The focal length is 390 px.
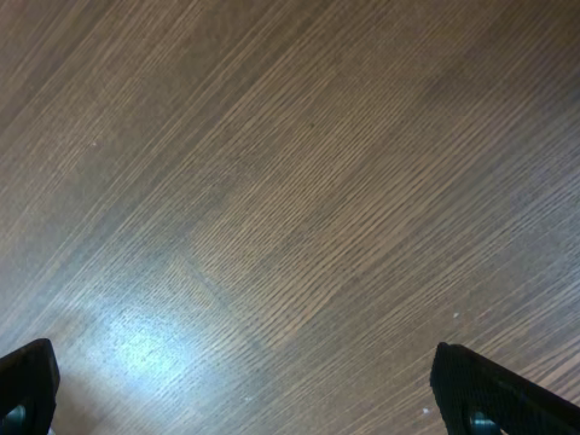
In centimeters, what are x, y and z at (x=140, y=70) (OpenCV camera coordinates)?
(-11.1, -10.9, 28.0)

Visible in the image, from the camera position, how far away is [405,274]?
0.261m

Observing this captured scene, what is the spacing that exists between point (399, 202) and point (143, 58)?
20.9 centimetres

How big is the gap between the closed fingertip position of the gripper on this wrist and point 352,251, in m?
0.178

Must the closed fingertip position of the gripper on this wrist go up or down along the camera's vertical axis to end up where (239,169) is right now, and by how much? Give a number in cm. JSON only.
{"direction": "up", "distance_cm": 6.8}

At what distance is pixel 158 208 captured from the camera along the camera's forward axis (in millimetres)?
286

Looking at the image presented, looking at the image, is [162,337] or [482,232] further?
[162,337]

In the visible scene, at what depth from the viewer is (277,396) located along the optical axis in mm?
281

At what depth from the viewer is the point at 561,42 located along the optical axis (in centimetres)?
23.8

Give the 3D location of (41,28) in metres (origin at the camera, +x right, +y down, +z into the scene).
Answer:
(-0.196, -0.150, 0.291)

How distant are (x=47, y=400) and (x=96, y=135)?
9.80 inches

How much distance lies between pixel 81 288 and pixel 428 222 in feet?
0.867

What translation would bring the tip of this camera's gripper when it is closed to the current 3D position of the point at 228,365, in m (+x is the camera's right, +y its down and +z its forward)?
(-0.036, 0.074, 0.191)

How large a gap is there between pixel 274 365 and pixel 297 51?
218 millimetres

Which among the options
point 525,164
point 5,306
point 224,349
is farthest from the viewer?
point 5,306

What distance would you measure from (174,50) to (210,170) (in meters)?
0.091

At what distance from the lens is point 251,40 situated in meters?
0.266

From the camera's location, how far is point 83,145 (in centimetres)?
29.2

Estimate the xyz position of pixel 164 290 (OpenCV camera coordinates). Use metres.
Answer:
(-0.095, 0.055, 0.289)

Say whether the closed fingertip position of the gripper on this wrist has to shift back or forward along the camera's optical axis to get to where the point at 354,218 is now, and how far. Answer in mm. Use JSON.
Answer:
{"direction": "forward", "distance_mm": 169}

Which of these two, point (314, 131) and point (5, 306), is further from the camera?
point (5, 306)

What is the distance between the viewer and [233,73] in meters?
0.270

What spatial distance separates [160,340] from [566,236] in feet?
0.915

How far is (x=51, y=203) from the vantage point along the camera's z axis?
300mm

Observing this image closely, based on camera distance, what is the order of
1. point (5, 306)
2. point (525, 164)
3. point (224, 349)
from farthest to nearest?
1. point (5, 306)
2. point (224, 349)
3. point (525, 164)

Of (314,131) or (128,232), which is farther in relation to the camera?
(128,232)

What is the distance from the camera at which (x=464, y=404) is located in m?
0.087
